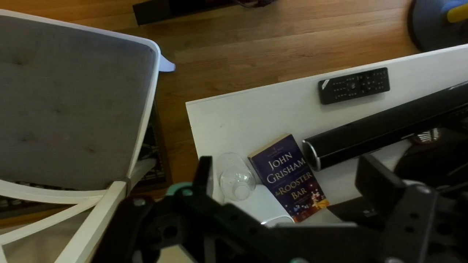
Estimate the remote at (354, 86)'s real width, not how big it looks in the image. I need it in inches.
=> About 2.1 inches
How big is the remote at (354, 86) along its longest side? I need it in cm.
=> About 16.3 centimeters
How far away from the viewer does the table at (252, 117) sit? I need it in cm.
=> About 60.4 centimeters
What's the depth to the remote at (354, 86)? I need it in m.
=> About 0.595 meters
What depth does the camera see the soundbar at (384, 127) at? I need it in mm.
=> About 567 millimeters
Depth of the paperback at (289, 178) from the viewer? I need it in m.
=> About 0.595 meters
